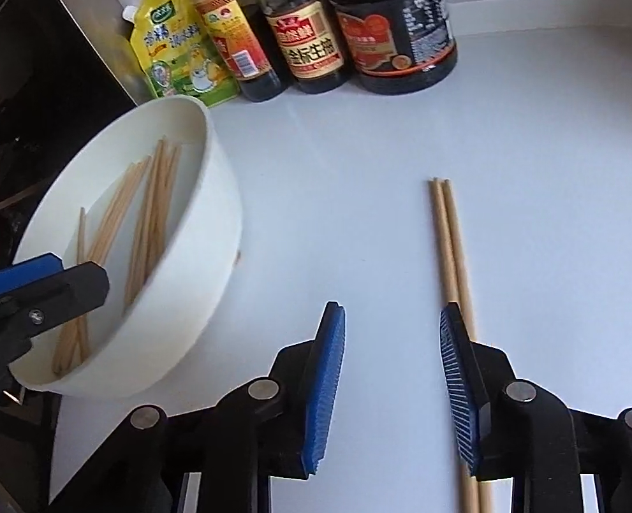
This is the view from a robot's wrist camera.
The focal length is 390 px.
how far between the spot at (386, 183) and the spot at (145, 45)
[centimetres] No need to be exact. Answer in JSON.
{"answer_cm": 38}
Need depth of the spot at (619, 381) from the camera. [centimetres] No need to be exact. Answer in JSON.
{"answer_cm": 15}
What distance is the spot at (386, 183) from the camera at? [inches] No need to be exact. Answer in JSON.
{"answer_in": 11}
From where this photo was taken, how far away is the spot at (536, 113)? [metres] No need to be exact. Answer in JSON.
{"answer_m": 0.26}
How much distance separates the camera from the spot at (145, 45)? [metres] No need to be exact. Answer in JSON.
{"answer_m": 0.42}
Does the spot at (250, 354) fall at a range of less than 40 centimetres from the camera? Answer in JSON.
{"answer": true}
